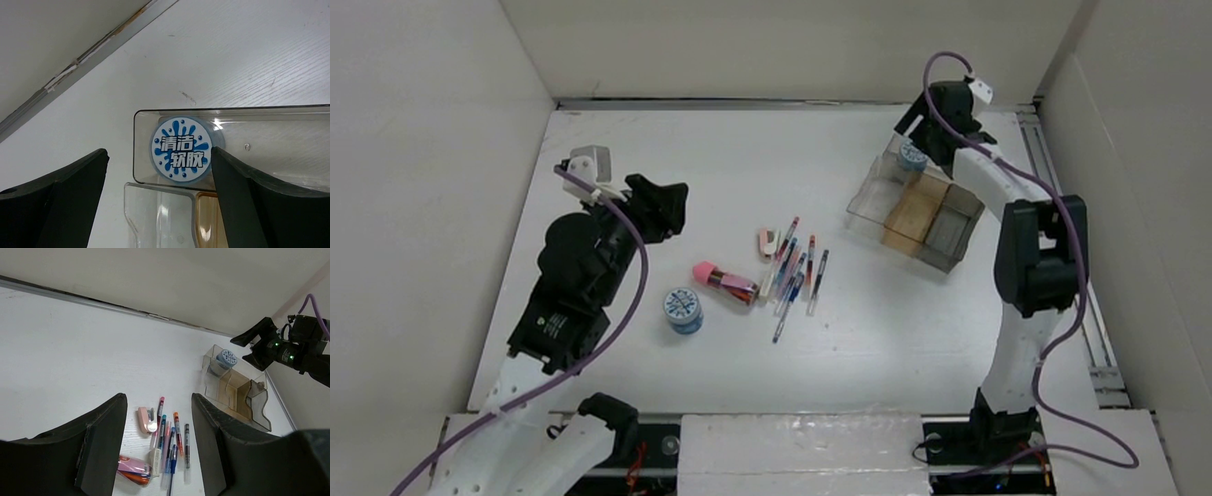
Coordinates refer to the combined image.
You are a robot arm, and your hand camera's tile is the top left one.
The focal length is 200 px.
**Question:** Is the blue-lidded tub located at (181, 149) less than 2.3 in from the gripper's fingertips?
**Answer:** Yep

